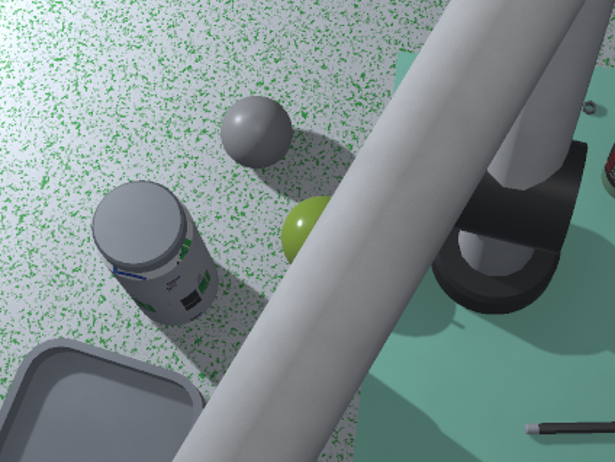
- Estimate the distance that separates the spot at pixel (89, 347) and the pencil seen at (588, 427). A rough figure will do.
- 37cm
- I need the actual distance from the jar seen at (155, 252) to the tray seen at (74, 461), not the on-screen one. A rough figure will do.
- 19cm
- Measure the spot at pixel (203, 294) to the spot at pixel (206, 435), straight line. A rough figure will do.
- 32cm
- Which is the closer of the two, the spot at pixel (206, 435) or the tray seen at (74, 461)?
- the spot at pixel (206, 435)
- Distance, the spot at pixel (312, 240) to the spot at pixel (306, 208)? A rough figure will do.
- 29cm
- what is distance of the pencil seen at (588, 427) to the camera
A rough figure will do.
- 73cm
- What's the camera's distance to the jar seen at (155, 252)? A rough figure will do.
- 67cm
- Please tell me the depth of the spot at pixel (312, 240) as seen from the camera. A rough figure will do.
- 46cm
